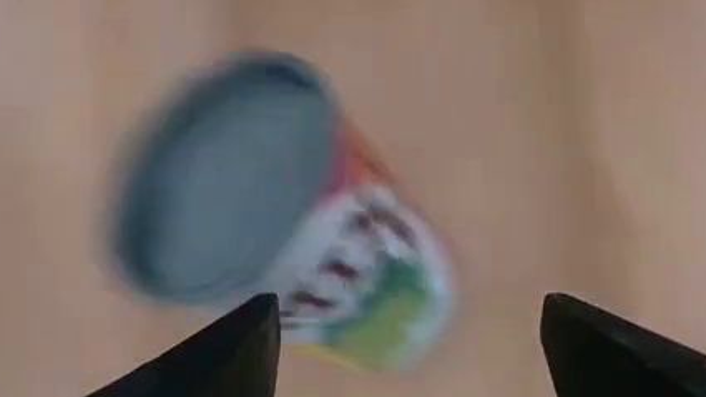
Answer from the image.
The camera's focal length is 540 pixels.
**Question:** Quick one: depth of point [334, 35], in centimetres?
**Answer:** 21.6 cm

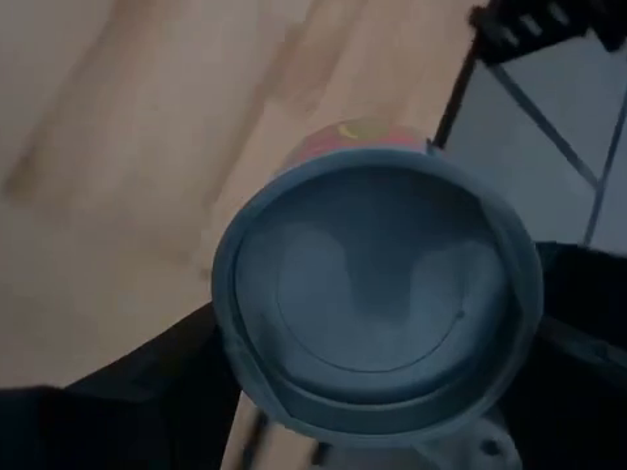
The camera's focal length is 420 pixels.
**Question:** Quick one: depth of point [299, 293], in centimetres?
**Answer:** 9.0 cm

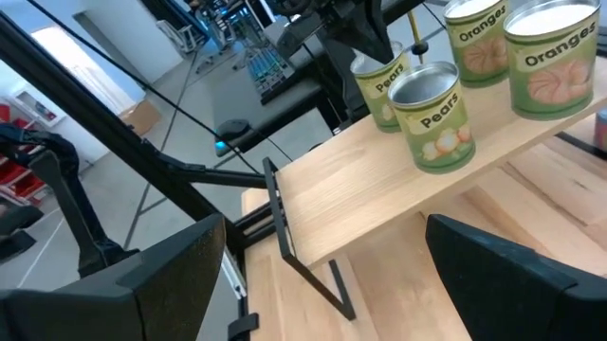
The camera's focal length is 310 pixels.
**Question:** Quick one: depth of point [451, 275], in centimetres?
**Answer:** 9.3 cm

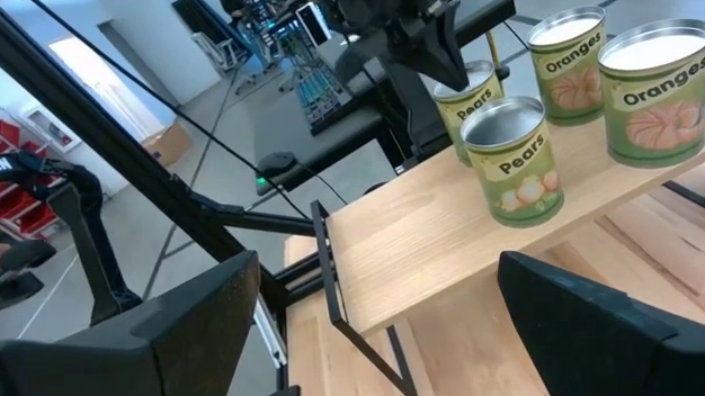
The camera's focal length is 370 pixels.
**Question:** Quick one: depth of point [581, 167], in centimetres?
**Answer:** 35.5 cm

